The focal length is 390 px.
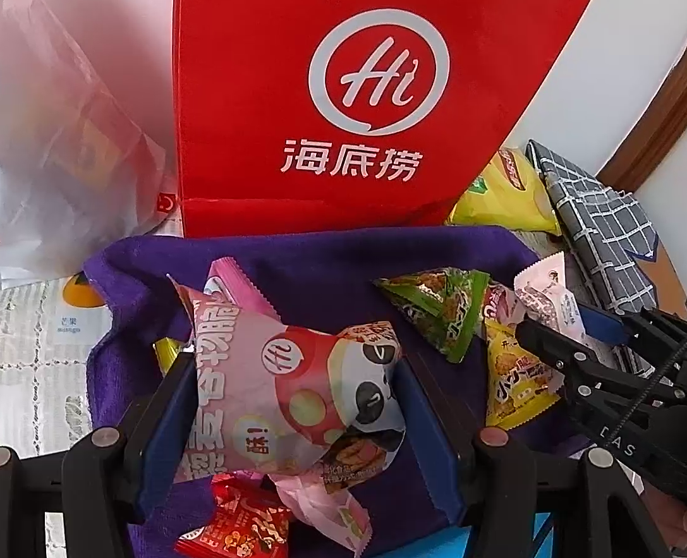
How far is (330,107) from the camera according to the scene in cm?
20.8

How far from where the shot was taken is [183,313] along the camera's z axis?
0.799 feet

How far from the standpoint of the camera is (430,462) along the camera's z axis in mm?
83

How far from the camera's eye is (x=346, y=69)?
187 millimetres

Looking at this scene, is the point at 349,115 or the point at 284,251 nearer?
the point at 349,115

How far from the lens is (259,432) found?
0.310 ft

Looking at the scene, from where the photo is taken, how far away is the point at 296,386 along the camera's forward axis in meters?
0.098

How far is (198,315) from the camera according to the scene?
0.109 m

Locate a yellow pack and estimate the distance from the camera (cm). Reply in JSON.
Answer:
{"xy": [514, 379], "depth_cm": 24.5}

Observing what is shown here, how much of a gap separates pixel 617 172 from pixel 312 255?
23.59 inches

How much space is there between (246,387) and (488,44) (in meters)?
0.216

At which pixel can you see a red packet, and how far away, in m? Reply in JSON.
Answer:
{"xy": [239, 537], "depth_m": 0.149}

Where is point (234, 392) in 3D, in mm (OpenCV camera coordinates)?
(-27, 29, 94)

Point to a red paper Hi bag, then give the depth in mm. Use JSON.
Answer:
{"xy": [369, 44], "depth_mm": 177}

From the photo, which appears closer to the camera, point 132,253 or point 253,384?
point 253,384

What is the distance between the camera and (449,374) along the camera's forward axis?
0.279m

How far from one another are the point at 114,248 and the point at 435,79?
0.221m

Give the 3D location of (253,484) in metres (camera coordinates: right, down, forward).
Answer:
(-0.047, 0.115, 0.191)

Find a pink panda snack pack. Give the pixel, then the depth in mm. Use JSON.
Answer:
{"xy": [306, 392], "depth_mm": 98}

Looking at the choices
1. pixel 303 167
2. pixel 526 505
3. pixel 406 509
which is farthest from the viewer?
pixel 303 167

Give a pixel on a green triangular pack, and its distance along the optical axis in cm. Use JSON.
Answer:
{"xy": [438, 309], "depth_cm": 26.2}

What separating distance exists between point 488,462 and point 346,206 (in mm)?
233

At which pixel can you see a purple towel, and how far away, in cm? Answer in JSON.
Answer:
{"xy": [318, 265], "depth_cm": 28.6}
